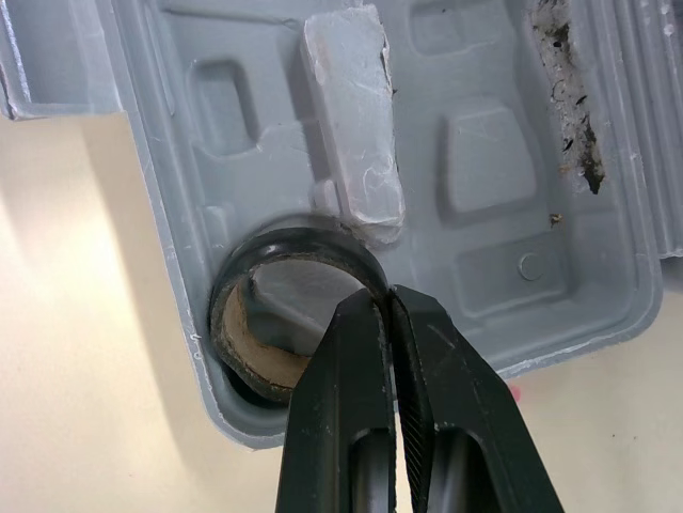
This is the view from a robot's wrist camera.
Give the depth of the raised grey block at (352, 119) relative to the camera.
10.4 centimetres.
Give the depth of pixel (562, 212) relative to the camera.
12.6 centimetres.
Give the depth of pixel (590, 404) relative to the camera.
14.0 centimetres.
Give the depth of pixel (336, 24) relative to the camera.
10.3 centimetres.
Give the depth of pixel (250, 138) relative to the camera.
11.1 centimetres.
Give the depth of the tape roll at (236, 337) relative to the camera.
9.8 centimetres.
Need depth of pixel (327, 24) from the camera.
10.2 centimetres.
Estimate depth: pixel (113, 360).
11.5 centimetres.
